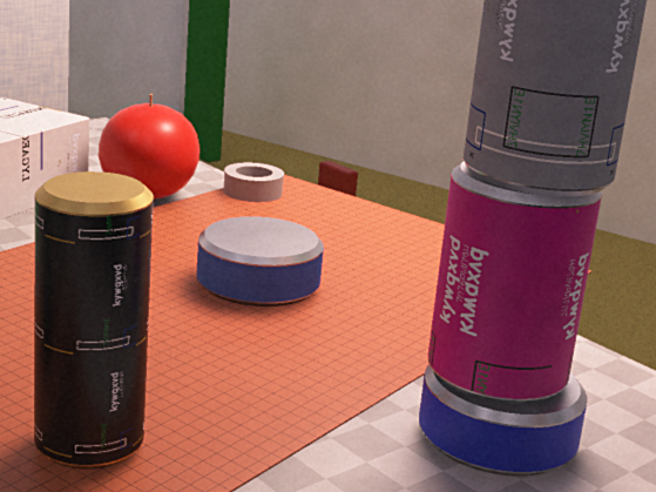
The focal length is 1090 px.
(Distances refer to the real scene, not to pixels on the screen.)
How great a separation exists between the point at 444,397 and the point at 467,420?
0.70 inches

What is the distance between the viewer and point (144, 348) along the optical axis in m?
0.518

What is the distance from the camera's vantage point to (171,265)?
0.766 metres

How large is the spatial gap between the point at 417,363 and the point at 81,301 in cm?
24.2

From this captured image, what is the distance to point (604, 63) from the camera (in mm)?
487

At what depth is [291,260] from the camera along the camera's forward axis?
0.707m

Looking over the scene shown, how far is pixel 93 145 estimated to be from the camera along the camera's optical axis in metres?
1.032

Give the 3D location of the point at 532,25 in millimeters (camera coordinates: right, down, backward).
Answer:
(91, -98, -483)

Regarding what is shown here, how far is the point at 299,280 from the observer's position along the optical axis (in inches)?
28.13

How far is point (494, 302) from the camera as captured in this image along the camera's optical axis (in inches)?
20.79

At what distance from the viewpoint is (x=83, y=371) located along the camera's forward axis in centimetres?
49.8

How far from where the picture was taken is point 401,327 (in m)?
0.705

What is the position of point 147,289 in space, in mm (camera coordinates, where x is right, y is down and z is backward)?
(-84, 20, -508)

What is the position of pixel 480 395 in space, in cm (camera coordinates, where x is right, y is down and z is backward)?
(7.6, 7.4, -54.6)
